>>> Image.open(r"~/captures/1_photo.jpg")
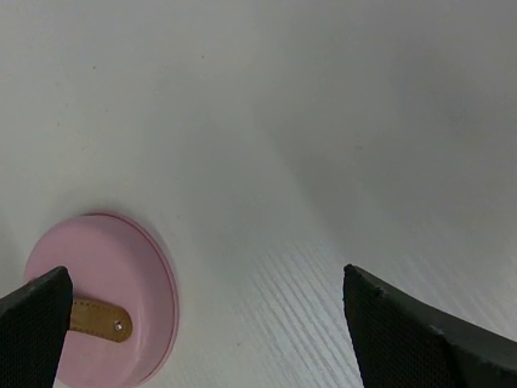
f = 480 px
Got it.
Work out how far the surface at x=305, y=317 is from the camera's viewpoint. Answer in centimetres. about 23.1 cm
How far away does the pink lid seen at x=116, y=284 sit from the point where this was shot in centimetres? about 24.9 cm
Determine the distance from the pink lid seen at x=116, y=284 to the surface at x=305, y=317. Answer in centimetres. about 10.1 cm
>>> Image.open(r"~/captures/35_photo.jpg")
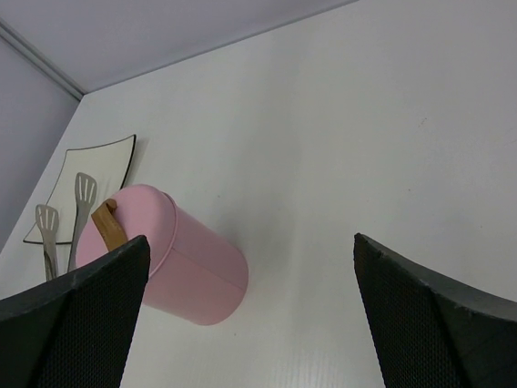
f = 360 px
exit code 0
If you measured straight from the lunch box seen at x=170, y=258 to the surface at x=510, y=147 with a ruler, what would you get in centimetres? about 34.6 cm
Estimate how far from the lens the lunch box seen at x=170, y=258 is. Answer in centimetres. about 31.2 cm
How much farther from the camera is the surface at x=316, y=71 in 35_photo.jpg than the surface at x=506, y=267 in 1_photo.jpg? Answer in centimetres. 34.9 cm
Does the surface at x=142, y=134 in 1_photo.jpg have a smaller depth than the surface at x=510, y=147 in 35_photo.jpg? yes
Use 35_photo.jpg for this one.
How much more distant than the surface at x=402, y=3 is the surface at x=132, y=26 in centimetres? about 21.7 cm
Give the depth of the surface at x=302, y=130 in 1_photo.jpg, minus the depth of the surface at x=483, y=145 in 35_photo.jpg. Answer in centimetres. -13.7 cm
